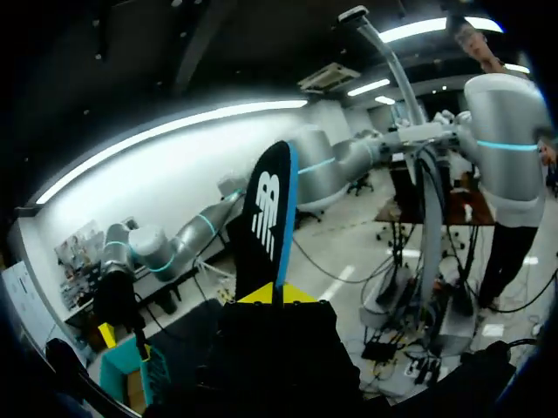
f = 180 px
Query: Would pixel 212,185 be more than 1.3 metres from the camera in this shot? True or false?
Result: true
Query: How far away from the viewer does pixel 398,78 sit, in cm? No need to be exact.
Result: approximately 42 centimetres
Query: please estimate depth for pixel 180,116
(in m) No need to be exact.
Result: approximately 2.23 metres
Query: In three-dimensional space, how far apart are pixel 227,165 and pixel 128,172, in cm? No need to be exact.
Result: approximately 176 centimetres
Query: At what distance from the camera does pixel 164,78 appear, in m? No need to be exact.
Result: approximately 1.75 metres
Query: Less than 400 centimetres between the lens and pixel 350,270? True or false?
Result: true
